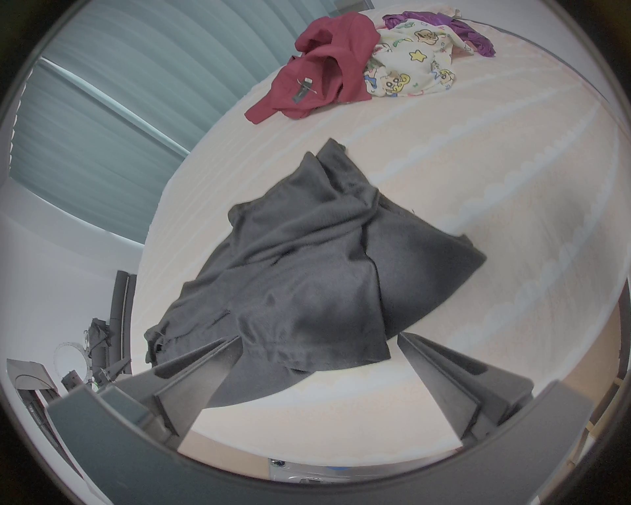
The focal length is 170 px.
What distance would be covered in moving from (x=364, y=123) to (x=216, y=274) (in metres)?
0.282

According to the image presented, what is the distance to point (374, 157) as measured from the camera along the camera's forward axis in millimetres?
162

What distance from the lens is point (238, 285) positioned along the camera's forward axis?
180 mm

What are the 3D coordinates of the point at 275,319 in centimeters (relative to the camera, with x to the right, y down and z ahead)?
(-3.5, 5.9, 14.5)

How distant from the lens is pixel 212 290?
0.655 feet

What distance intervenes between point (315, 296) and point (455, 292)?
10.4cm

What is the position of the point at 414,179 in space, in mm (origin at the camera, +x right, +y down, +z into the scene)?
(90, -67, 134)

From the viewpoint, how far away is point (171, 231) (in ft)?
1.530

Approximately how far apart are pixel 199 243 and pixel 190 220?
0.143m

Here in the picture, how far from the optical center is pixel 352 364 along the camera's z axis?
0.107m

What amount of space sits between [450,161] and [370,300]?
0.146m

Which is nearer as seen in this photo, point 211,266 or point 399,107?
point 399,107

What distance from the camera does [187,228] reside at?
374 millimetres

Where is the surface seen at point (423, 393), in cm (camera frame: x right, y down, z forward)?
(7.3, 9.5, 8.3)

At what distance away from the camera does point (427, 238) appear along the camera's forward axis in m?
0.106

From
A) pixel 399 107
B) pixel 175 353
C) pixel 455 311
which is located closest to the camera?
pixel 455 311

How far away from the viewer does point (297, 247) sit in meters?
0.152

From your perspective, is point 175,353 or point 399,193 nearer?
point 399,193

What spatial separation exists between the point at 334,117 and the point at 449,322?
289 millimetres

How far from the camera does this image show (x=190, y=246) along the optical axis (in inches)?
12.92

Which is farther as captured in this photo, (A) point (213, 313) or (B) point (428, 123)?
(A) point (213, 313)

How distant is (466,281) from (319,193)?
0.136 m

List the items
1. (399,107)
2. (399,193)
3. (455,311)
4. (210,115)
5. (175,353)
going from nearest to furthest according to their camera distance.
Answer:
(455,311) < (399,193) < (399,107) < (175,353) < (210,115)
